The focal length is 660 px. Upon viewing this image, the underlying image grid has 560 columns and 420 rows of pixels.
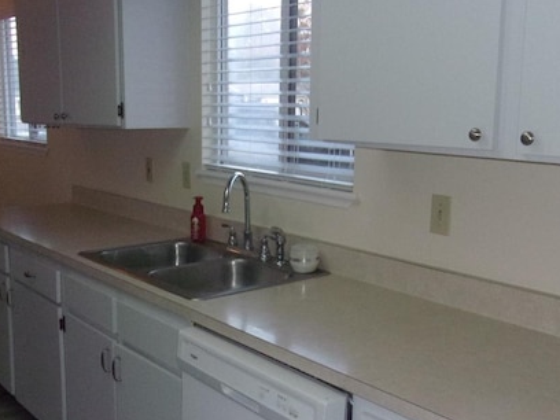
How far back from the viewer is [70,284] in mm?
2446

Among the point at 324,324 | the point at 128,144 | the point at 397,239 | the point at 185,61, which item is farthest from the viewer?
the point at 128,144

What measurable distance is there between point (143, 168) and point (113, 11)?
33.4 inches

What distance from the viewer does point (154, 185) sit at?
321cm

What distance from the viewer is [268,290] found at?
2.05m

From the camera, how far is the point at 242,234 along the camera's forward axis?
2.64m

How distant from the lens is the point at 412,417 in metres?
1.29

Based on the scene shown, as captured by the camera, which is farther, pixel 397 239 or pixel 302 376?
pixel 397 239

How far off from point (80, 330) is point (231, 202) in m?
0.78

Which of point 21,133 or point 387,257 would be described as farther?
point 21,133

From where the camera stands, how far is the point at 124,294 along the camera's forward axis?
2.17 m

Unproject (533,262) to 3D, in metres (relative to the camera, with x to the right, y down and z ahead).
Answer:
(0.66, 0.14, 1.72)

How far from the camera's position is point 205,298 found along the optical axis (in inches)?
76.4

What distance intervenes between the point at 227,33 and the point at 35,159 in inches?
81.8

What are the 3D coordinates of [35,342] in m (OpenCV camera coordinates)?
(-1.03, 0.56, 2.78)

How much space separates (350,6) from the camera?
1.70m

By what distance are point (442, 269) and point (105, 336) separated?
1156 millimetres

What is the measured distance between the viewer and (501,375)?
1.42m

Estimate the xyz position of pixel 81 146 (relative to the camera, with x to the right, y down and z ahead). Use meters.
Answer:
(-1.11, -0.36, 3.72)

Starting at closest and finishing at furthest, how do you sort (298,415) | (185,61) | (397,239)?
(298,415) < (397,239) < (185,61)

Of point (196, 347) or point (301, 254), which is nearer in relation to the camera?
point (196, 347)

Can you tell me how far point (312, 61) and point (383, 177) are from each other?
18.6 inches

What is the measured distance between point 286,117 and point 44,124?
140 centimetres
